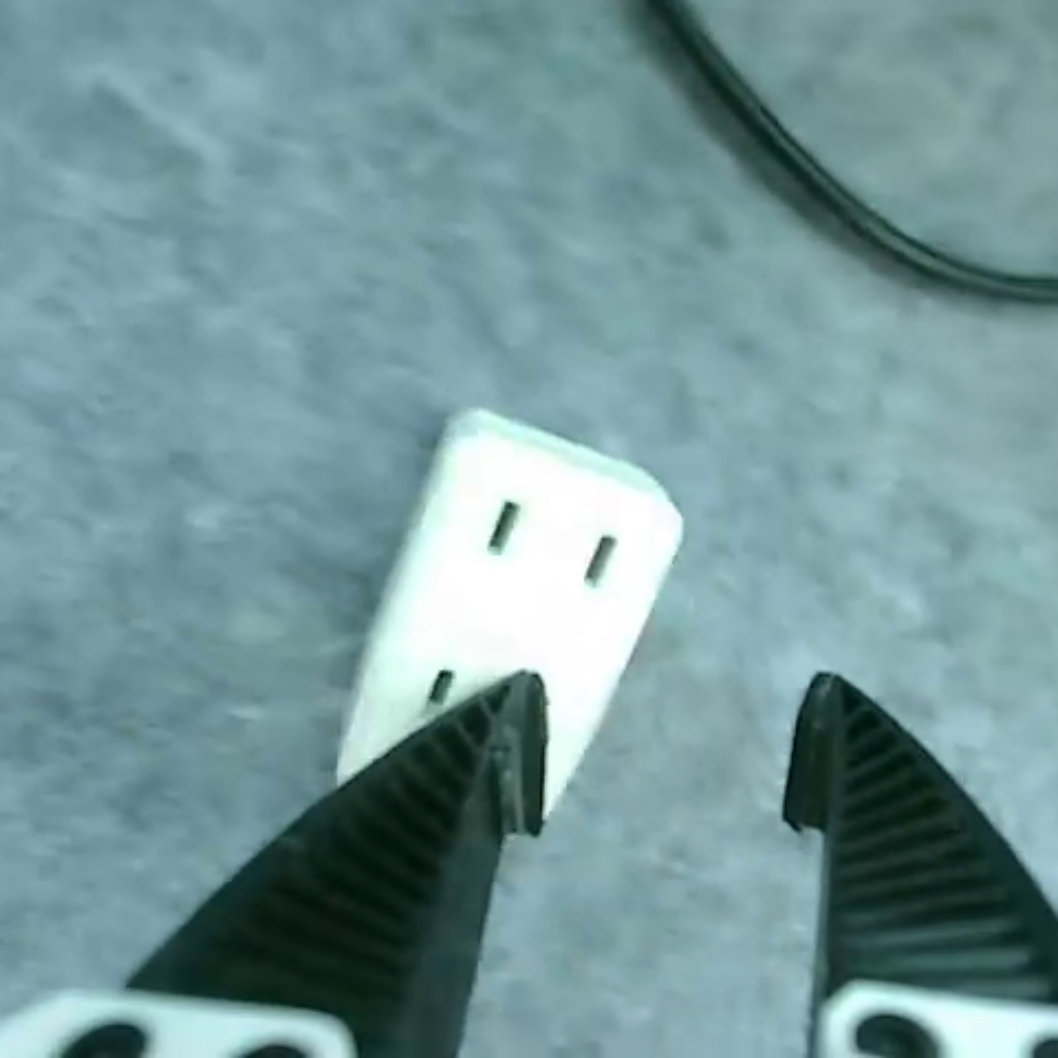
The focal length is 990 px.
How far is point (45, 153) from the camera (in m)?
0.120
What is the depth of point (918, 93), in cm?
12.6
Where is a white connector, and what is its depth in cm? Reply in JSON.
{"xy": [536, 552], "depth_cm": 11.9}
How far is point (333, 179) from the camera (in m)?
0.123
